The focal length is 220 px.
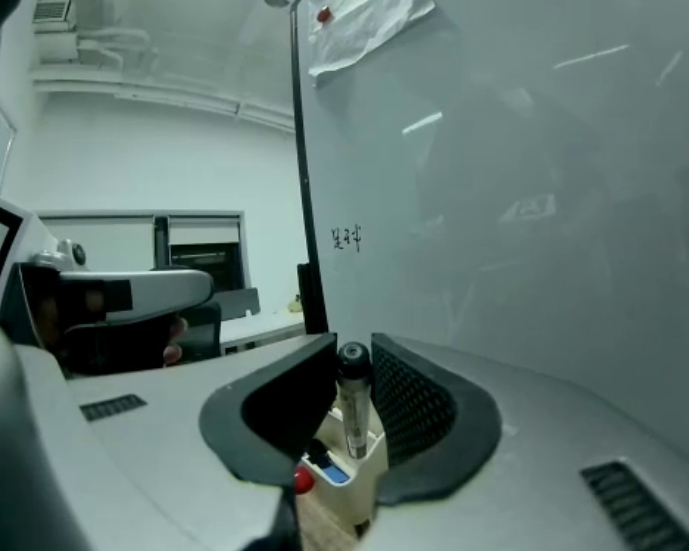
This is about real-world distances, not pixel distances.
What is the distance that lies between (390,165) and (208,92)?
7.744ft

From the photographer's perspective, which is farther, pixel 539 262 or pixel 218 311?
pixel 218 311

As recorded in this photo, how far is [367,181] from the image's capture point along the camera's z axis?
0.218 metres

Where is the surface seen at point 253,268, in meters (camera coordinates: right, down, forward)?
(-0.904, -0.048, 2.160)

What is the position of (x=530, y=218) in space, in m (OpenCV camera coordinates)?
(0.130, -0.034, 0.123)

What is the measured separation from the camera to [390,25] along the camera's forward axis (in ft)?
0.478

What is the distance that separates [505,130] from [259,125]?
2.711 m

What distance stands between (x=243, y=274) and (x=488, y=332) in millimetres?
2249

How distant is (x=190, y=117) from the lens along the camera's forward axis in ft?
5.273

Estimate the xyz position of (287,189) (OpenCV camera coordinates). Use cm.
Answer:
(-65.0, -95.1, 233.3)

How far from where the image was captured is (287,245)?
236.4 cm

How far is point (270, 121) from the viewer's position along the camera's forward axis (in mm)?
1958

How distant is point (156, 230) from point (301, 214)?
4.848ft

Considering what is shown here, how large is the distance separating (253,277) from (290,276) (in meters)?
0.395

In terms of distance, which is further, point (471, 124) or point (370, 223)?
point (370, 223)

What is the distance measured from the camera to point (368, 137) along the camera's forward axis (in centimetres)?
20.5

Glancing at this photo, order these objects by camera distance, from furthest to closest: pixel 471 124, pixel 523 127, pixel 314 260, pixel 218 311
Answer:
1. pixel 218 311
2. pixel 314 260
3. pixel 471 124
4. pixel 523 127

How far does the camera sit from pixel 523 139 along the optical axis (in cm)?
11.0

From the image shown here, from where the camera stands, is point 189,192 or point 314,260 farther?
point 189,192

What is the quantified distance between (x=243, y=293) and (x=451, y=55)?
212.5 cm

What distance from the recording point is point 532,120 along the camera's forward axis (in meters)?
0.101

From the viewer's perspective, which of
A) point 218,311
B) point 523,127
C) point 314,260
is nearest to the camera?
point 523,127

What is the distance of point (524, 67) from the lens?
0.089 meters
